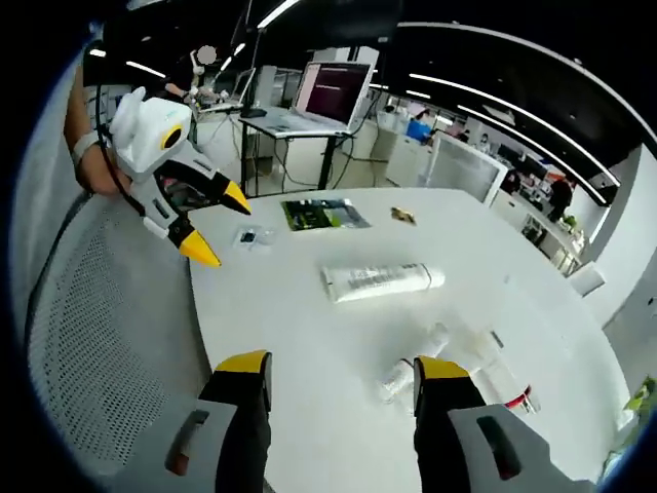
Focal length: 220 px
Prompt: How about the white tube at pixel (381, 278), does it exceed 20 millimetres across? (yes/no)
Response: yes

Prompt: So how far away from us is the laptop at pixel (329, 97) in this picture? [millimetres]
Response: 579 millimetres

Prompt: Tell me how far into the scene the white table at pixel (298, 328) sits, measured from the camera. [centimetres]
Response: 23.2 centimetres

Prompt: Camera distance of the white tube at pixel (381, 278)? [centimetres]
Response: 29.1 centimetres

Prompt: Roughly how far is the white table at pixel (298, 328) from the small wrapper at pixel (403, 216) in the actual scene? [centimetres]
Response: 38.6 centimetres

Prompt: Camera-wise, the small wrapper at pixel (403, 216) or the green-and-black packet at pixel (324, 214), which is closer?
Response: the green-and-black packet

